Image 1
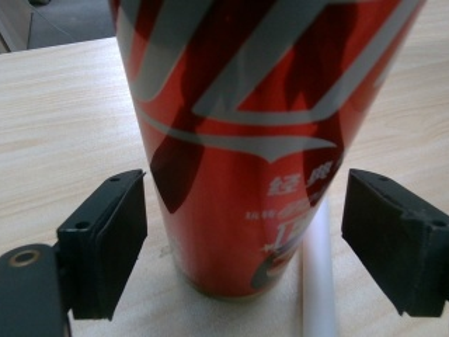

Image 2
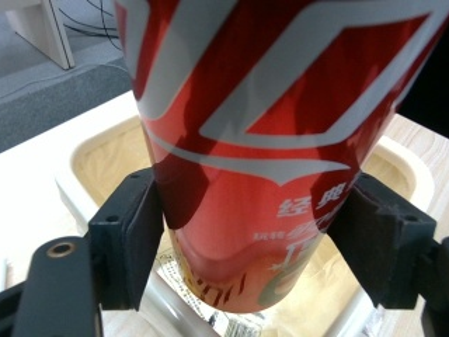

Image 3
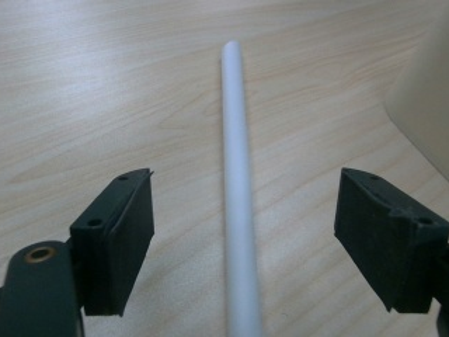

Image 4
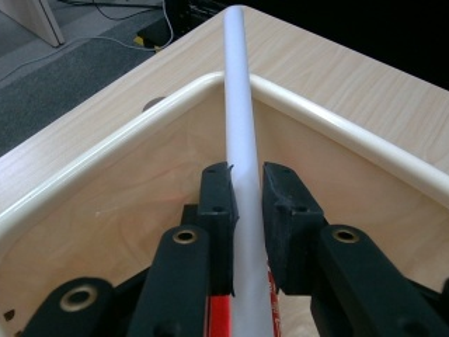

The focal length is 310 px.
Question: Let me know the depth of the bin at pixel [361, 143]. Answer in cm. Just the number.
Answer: 14.0

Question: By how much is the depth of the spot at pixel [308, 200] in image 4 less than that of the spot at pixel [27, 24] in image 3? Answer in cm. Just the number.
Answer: 11.9

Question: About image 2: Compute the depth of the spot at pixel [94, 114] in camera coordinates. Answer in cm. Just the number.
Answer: 39.7

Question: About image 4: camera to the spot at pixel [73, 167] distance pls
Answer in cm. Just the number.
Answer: 12.7

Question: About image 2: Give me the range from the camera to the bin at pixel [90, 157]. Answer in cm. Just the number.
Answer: 16.9

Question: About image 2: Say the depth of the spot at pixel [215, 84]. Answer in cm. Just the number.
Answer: 4.8

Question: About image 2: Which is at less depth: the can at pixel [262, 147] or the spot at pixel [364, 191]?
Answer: can at pixel [262, 147]

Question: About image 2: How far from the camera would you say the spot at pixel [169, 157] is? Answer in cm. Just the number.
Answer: 6.5

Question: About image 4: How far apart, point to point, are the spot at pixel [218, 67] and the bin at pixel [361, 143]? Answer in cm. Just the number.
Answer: 28.9

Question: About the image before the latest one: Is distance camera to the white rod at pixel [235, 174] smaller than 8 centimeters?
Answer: No

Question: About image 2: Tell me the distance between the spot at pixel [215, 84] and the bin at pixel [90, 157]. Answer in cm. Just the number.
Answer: 14.2

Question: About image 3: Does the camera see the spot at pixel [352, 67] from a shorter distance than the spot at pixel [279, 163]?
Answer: No

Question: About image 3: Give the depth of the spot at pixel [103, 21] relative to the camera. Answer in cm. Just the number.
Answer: 20.8

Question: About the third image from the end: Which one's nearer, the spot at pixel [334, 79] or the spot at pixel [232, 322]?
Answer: spot at pixel [334, 79]

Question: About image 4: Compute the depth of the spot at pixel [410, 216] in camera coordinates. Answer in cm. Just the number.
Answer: 14.7

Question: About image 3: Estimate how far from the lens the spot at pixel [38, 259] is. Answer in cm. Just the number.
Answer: 6.4

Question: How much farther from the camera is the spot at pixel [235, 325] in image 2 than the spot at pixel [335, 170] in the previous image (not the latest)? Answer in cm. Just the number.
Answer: 8.2

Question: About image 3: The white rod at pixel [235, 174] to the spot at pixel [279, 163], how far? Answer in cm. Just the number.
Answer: 2.6

